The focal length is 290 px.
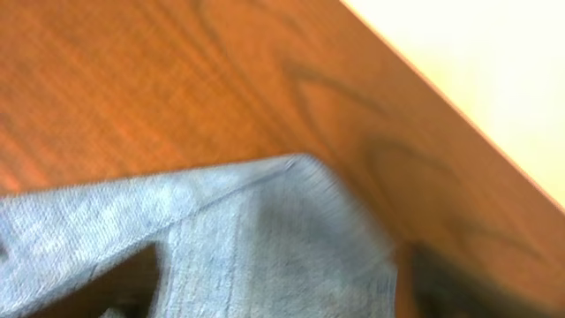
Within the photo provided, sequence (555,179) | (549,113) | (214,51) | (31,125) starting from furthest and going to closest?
(555,179), (549,113), (214,51), (31,125)

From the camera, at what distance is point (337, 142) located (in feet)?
0.78

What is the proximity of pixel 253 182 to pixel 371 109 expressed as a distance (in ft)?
0.42

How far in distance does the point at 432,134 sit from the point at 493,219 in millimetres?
99

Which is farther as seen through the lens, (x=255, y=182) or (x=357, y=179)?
(x=357, y=179)

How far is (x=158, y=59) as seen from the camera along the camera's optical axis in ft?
0.69

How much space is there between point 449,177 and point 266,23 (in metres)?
0.22

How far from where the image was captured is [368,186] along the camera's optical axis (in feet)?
0.78

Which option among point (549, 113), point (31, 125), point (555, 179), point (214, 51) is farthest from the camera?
point (555, 179)

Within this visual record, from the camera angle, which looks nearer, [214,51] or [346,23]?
[214,51]

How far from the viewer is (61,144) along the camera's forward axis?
0.585 feet

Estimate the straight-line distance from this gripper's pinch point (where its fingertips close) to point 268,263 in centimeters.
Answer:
11.1

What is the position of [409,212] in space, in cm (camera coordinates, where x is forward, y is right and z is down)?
(24.2, 11.0, 4.6)

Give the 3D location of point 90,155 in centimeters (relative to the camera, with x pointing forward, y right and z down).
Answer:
(18.2, -12.1, -0.2)

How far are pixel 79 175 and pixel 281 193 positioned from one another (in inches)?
5.19

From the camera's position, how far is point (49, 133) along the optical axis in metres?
0.18

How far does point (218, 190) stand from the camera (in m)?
0.20

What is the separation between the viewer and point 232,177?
0.673 ft

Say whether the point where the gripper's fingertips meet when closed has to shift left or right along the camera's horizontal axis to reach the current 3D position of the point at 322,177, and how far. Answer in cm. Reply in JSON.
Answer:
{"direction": "right", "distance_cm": 3.4}

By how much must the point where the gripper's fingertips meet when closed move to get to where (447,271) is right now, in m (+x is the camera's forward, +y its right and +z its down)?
(-0.024, 0.042, -0.007)

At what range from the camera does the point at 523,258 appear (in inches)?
10.54

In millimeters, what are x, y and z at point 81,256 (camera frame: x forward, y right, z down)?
(168, -117, 58)

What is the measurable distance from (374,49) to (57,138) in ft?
0.88

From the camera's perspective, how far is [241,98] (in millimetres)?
222

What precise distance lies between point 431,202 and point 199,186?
198 millimetres

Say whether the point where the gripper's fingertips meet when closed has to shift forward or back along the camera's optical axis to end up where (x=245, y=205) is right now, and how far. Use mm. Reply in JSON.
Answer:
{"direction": "forward", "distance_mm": 108}
